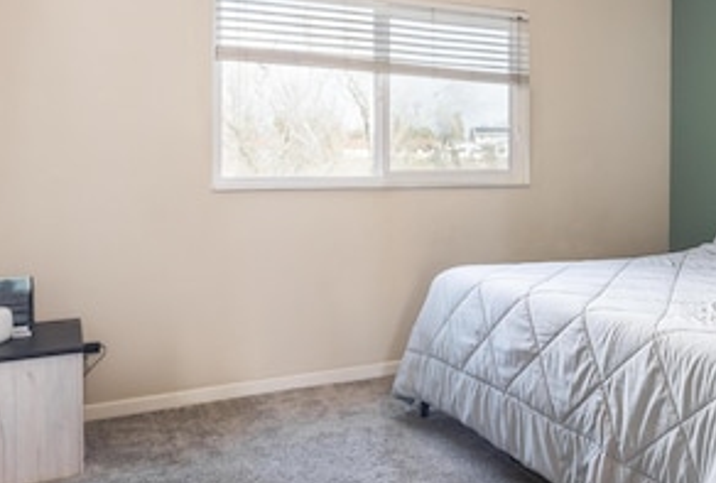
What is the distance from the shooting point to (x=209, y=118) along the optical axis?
144 inches

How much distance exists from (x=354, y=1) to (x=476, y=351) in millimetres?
1911

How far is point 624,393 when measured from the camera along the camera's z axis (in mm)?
2122

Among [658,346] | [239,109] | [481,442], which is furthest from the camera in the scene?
[239,109]

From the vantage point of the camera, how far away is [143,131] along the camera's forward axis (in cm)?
357

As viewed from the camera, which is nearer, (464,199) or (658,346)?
(658,346)

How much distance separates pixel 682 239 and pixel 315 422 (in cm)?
253

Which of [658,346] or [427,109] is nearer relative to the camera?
[658,346]

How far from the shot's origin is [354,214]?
13.0 ft

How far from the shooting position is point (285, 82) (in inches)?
151

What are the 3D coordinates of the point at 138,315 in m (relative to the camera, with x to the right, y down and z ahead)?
(-0.92, 0.30, 3.65)

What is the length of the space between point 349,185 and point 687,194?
6.89 feet

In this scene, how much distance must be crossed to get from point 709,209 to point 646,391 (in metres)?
2.69

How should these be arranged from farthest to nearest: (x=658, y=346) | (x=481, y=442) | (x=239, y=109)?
(x=239, y=109)
(x=481, y=442)
(x=658, y=346)

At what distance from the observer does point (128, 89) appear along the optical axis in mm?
3533

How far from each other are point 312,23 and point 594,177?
72.6 inches

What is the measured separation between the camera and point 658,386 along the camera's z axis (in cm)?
201

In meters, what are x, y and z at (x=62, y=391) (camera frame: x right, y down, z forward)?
(-1.01, 0.51, 3.04)

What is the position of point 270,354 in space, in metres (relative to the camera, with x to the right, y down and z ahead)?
(-0.38, 0.52, 3.88)

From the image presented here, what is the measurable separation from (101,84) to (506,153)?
6.72ft

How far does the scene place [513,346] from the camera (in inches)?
105

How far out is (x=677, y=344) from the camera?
2.00m
